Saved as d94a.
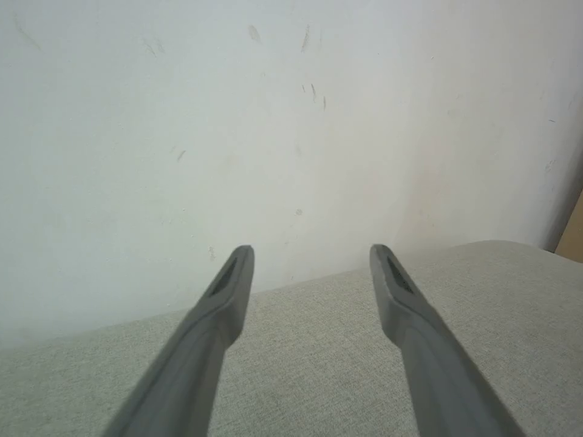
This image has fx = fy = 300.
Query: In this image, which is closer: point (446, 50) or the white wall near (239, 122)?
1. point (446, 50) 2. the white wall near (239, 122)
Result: 2
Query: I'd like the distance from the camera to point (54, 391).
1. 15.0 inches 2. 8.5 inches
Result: 2
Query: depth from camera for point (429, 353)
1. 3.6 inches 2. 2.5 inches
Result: 2
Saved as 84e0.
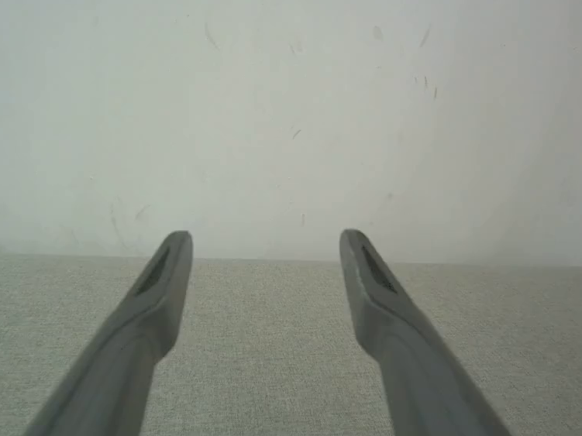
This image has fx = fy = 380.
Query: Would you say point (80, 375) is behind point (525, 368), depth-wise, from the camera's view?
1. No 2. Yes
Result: 1
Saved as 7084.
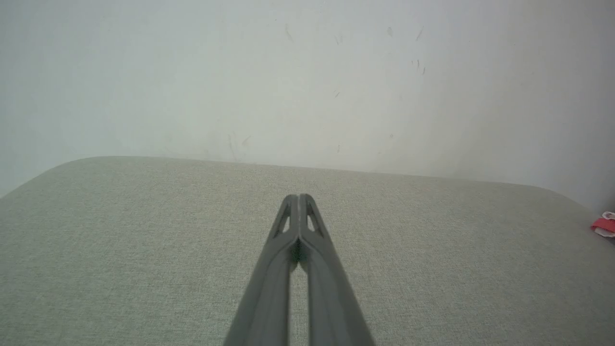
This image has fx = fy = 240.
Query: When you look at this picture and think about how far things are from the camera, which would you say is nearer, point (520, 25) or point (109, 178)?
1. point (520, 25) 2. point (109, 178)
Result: 2
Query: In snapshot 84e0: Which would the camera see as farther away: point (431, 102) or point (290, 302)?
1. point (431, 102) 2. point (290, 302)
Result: 1
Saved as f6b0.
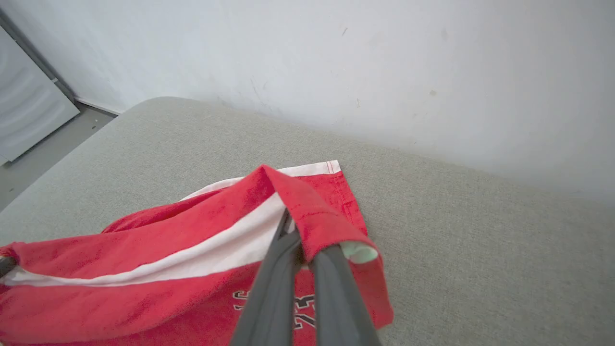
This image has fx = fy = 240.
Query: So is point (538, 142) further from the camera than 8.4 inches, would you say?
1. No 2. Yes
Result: 2
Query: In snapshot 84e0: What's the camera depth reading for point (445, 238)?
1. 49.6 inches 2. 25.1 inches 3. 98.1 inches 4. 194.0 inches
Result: 2
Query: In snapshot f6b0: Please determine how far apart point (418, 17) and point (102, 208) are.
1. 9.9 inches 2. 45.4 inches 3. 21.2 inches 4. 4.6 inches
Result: 3
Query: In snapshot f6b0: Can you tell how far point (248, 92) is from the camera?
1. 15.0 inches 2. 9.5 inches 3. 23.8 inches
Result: 3
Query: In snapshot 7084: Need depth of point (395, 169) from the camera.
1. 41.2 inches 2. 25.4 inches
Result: 2
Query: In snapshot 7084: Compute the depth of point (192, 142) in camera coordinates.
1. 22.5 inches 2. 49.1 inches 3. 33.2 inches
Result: 1
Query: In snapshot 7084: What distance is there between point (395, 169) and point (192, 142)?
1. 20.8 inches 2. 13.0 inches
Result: 1
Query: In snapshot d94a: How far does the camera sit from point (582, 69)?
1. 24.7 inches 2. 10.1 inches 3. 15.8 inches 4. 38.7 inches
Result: 1
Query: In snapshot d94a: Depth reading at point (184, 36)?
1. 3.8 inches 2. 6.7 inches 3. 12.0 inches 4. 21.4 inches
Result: 3
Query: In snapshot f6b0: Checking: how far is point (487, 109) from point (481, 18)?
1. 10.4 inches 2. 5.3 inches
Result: 2
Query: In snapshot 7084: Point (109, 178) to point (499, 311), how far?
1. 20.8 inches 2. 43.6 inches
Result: 1
